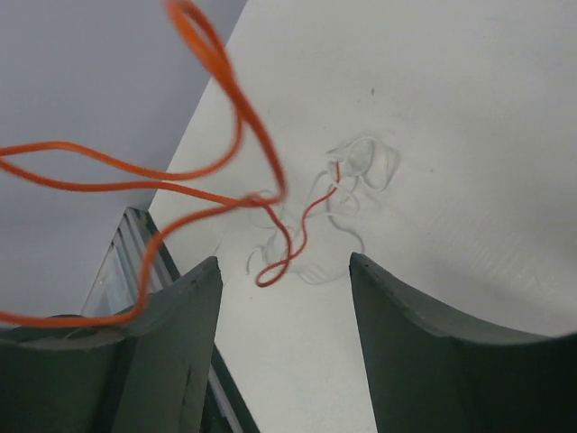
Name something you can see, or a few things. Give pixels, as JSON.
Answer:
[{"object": "reddish strand", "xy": [305, 225]}]

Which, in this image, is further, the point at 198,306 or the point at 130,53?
the point at 130,53

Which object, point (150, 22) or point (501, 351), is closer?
point (501, 351)

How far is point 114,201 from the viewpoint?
23.42 inches

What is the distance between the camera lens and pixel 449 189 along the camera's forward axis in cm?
21.5

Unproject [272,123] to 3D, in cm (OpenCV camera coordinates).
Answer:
(-1.7, -10.1, 36.1)

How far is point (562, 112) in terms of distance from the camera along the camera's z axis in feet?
0.599

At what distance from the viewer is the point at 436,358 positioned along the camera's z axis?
0.211 ft

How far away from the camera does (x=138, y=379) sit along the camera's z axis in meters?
0.067

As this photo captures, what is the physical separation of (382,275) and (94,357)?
0.088 metres

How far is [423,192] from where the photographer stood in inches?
8.93

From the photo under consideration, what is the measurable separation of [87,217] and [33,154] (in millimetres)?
127

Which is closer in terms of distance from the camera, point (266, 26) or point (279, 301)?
point (279, 301)

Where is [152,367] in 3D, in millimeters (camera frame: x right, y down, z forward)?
(-29, 31, 74)

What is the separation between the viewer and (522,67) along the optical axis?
0.201 m

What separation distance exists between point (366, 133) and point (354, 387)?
7.19 inches

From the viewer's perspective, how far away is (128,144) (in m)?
0.560

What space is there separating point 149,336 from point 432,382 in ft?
0.188
